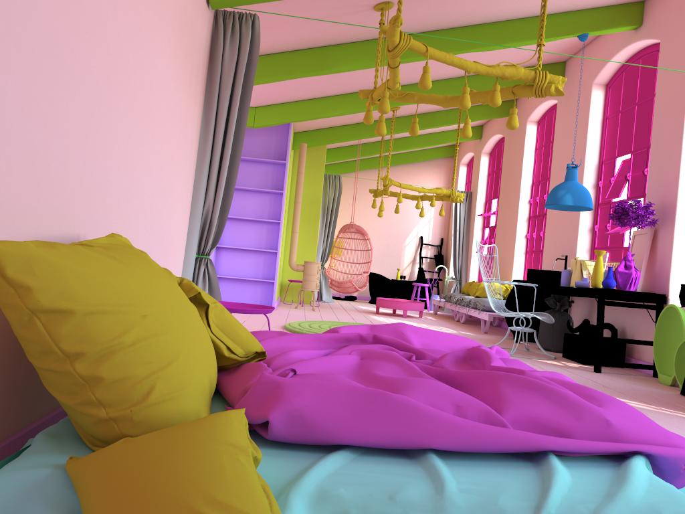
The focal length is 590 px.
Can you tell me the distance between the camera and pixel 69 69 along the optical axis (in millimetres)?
2152

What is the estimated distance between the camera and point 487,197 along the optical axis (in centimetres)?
1270

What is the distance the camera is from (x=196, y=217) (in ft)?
15.2

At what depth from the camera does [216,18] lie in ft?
15.9

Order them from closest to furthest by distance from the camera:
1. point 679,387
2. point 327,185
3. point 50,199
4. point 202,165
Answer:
point 50,199
point 202,165
point 679,387
point 327,185

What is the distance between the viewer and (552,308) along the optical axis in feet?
26.5

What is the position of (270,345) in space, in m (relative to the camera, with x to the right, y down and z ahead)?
(-0.32, 0.36, 2.65)

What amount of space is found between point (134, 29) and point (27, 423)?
1.85 metres

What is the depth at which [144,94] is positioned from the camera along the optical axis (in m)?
3.11

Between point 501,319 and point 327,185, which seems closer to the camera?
point 501,319

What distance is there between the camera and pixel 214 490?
48.3 inches

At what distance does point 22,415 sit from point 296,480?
3.64 ft

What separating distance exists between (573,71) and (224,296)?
6.22 meters

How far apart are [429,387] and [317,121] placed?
8.52 metres

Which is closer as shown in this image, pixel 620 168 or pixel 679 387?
pixel 679 387

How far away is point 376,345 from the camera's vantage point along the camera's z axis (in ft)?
8.96

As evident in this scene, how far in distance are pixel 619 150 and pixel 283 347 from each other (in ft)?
20.7

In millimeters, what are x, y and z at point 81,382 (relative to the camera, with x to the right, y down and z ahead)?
(-674, 306, 1530)

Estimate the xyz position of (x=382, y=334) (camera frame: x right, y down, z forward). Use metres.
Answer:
(0.22, 0.38, 3.18)

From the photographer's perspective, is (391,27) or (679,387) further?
(679,387)

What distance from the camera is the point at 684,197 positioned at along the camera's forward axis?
5816 mm

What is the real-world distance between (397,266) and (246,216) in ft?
20.4

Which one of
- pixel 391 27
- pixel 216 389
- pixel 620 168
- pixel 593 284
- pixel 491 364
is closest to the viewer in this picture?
pixel 491 364
